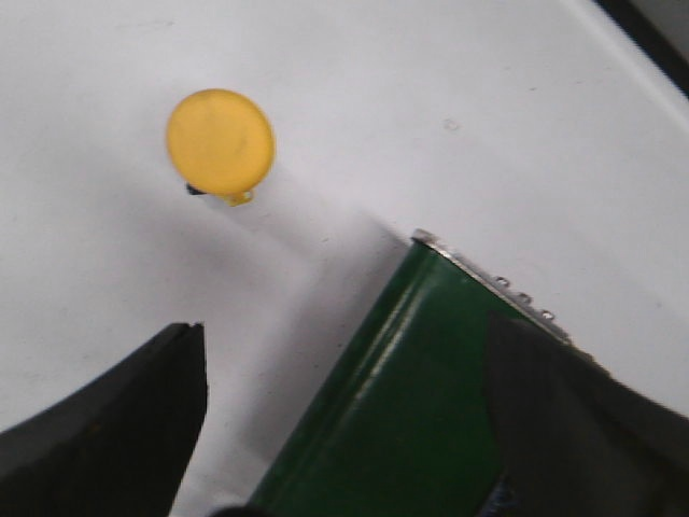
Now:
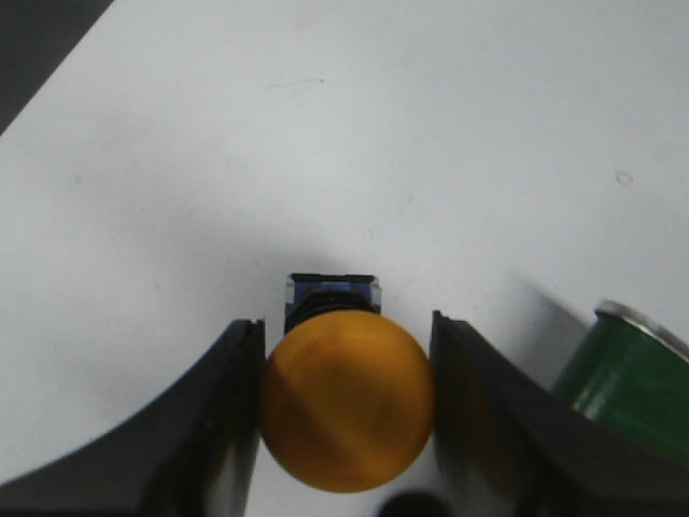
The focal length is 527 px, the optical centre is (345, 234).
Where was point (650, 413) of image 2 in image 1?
[445, 318]
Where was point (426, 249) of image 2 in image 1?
[283, 187]
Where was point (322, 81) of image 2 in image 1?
[181, 22]
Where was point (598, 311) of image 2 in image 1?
[412, 238]
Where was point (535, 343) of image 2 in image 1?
[377, 269]
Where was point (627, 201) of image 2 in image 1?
[458, 148]
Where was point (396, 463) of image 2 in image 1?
moved
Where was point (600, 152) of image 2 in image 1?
[437, 104]
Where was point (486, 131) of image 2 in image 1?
[338, 80]
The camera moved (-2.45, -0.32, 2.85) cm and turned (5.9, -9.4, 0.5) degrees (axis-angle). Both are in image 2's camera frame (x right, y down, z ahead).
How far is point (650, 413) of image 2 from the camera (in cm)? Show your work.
In image 1: (445, 318)
Lens distortion: small
Without the rotation = (445, 318) rotated by (-5.9, 9.4, -0.5) degrees = (543, 379)
Parallax in x = 543 - 650 = -107 px
Pixels from centre = 543 - 345 = 198 px
Depth = (focal length * move right - pixels from centre * move ahead) / parallax = (527 * (-2.45) - 198 * 2.85) / (-107) = (-1291.15 - 564.3) / (-107) = -1855.45 / (-107) = 17.3 cm
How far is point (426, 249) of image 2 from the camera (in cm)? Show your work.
In image 1: (283, 187)
Lens distortion: small
Without the rotation = (283, 187) rotated by (-5.9, 9.4, -0.5) degrees = (370, 242)
Parallax in x = 370 - 426 = -56 px
Pixels from centre = 370 - 345 = 25 px
Depth = (focal length * move right - pixels from centre * move ahead) / parallax = (527 * (-2.45) - 25 * 2.85) / (-56) = (-1291.15 - 71.25) / (-56) = -1362.4 / (-56) = 24.3 cm
